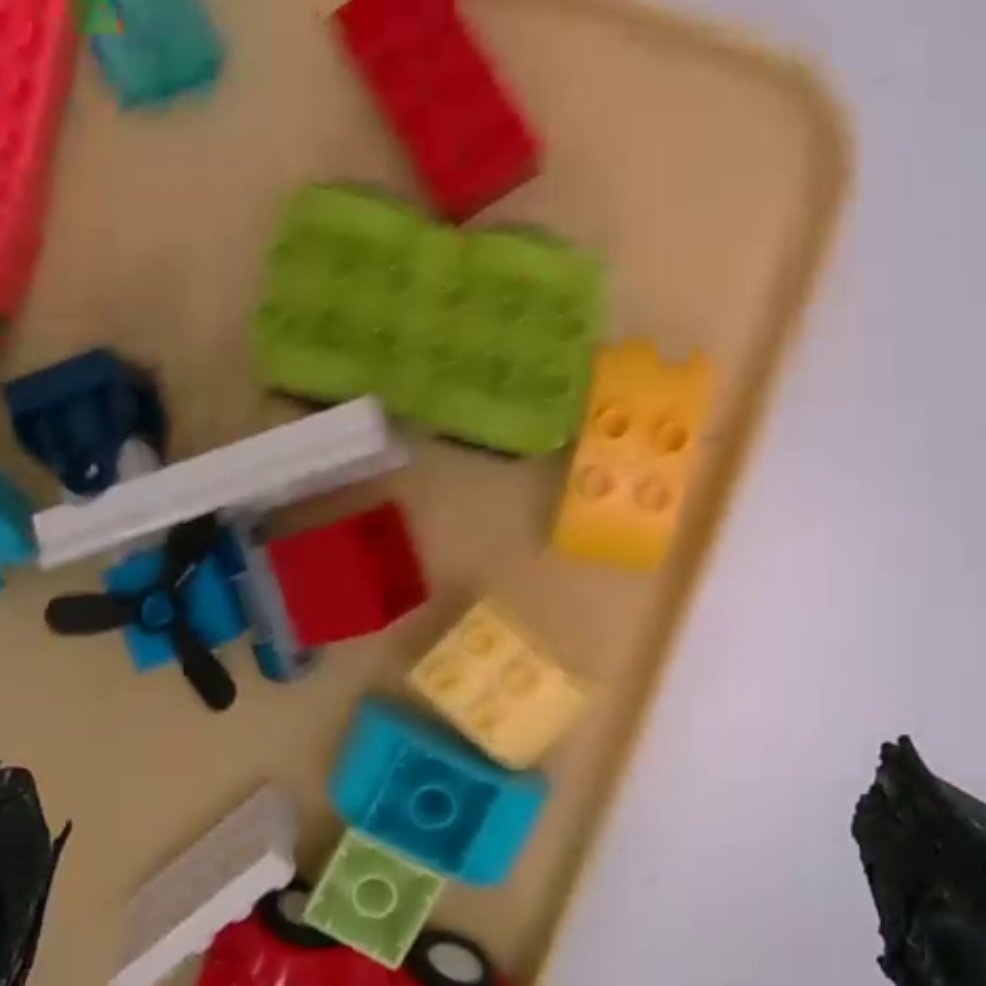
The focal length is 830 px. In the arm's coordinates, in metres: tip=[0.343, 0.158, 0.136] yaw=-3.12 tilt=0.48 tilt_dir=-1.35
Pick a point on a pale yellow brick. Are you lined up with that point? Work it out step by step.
Pale yellow brick: pixel (499, 680)
Going straight down, the gripper lands at: (490, 637)
Error right in the picture ≈ 0.003 m
Error up in the picture ≈ -0.013 m
Picture right, in the arm's axes = (cos(yaw), sin(yaw)) = (cos(-3.12), sin(-3.12)) = (-1.000, -0.022)
Picture up, in the arm's axes = (-sin(yaw), cos(yaw)) = (0.022, -1.000)
Move = error right × picture right + error up × picture up = 0.003 × (-1.000, -0.022) + (-0.013) × (0.022, -1.000) = (-0.003, 0.013) m
New position = tip + move = (0.343, 0.158) + (-0.003, 0.013) = (0.340, 0.171) m
Length of the move = √((-0.003)² + 0.013²) = 0.013 m
Lined up (within 0.02 m)? 0.013 < 0.02, so yes
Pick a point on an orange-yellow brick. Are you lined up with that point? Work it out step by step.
Orange-yellow brick: pixel (632, 457)
Going straight down, the gripper lands at: (490, 637)
Error right in the picture ≈ 0.040 m
Error up in the picture ≈ 0.051 m
Picture right, in the arm's axes = (cos(yaw), sin(yaw)) = (cos(-3.12), sin(-3.12)) = (-1.000, -0.022)
Picture up, in the arm's axes = (-sin(yaw), cos(yaw)) = (0.022, -1.000)
Move = error right × picture right + error up × picture up = 0.040 × (-1.000, -0.022) + 0.051 × (0.022, -1.000) = (-0.039, -0.052) m
New position = tip + move = (0.343, 0.158) + (-0.039, -0.052) = (0.304, 0.106) m
Length of the move = √((-0.039)² + (-0.052)²) = 0.065 m
Lined up (within 0.02 m)? 0.065 ≥ 0.02, so no
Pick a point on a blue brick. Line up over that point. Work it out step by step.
Blue brick: pixel (440, 792)
Going straight down, the gripper lands at: (490, 637)
Error right in the picture ≈ -0.015 m
Error up in the picture ≈ -0.047 m
Picture right, in the arm's axes = (cos(yaw), sin(yaw)) = (cos(-3.12), sin(-3.12)) = (-1.000, -0.022)
Picture up, in the arm's axes = (-sin(yaw), cos(yaw)) = (0.022, -1.000)
Move = error right × picture right + error up × picture up = -0.015 × (-1.000, -0.022) + (-0.047) × (0.022, -1.000) = (0.014, 0.047) m
New position = tip + move = (0.343, 0.158) + (0.014, 0.047) = (0.357, 0.205) m
Length of the move = √(0.014² + 0.047²) = 0.049 m
Lined up to begin with (within 0.02 m)? 0.049 ≥ 0.02, so no
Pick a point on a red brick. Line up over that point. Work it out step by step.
Red brick: pixel (442, 108)
Going straight down, the gripper lands at: (490, 637)
Error right in the picture ≈ -0.012 m
Error up in the picture ≈ 0.148 m
Picture right, in the arm's axes = (cos(yaw), sin(yaw)) = (cos(-3.12), sin(-3.12)) = (-1.000, -0.022)
Picture up, in the arm's axes = (-sin(yaw), cos(yaw)) = (0.022, -1.000)
Move = error right × picture right + error up × picture up = -0.012 × (-1.000, -0.022) + 0.148 × (0.022, -1.000) = (0.015, -0.148) m
New position = tip + move = (0.343, 0.158) + (0.015, -0.148) = (0.358, 0.010) m
Length of the move = √(0.015² + (-0.148)²) = 0.149 m
Lined up to begin with (within 0.02 m)? 0.149 ≥ 0.02, so no
